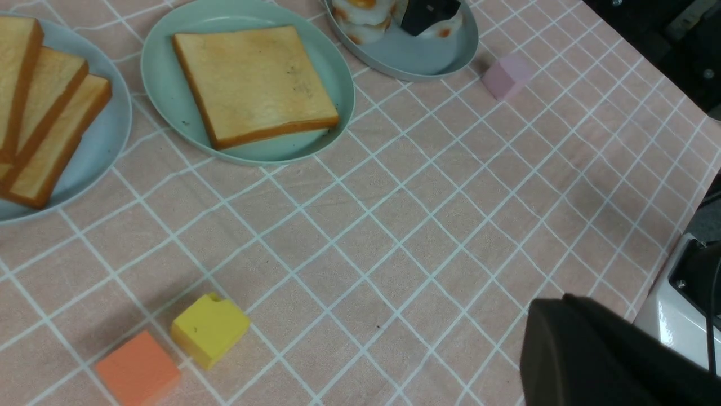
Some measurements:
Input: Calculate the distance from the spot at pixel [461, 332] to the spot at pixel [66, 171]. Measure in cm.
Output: 32.5 centimeters.
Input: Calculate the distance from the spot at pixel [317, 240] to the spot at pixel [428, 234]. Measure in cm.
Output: 10.5 centimeters.
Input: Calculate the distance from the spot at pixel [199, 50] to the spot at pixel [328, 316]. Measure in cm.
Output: 25.5 centimeters.
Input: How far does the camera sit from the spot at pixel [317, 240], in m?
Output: 0.414 meters.
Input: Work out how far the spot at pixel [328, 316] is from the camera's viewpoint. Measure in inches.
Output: 15.1 inches.
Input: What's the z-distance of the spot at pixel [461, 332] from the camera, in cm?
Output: 41.9 centimeters.
